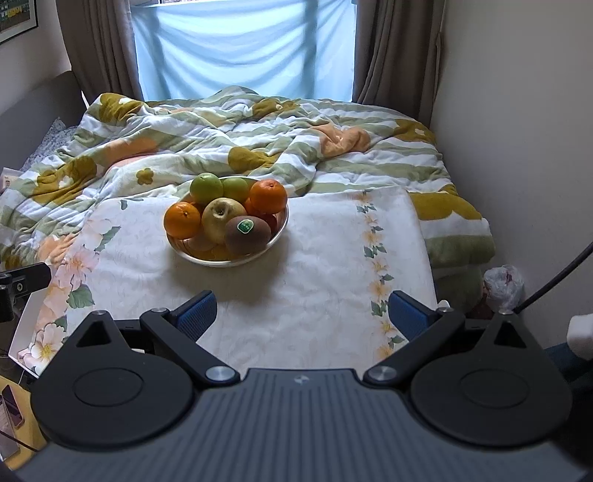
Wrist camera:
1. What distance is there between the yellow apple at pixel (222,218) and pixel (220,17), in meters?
1.393 metres.
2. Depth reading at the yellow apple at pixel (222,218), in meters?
0.376 metres.
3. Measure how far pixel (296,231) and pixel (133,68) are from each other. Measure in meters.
1.478 metres.
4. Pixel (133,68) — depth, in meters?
1.151 metres.
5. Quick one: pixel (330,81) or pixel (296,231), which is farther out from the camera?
Pixel (330,81).
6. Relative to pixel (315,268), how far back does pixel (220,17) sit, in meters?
0.738 metres.
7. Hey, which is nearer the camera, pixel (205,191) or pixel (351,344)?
Pixel (351,344).
